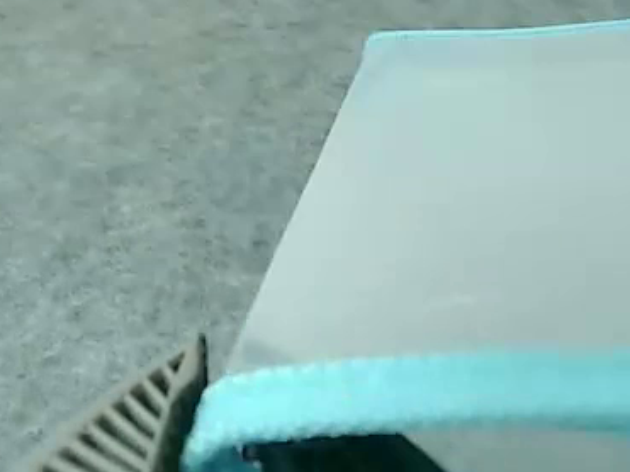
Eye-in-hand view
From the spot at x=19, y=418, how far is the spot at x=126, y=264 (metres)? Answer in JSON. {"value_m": 0.059}
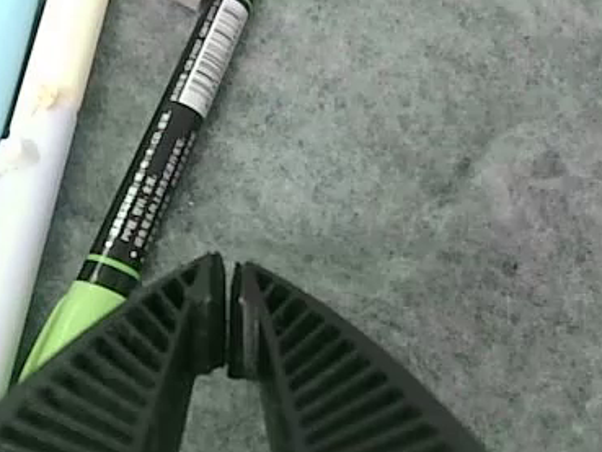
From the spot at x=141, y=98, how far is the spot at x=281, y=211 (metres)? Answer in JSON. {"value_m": 0.039}
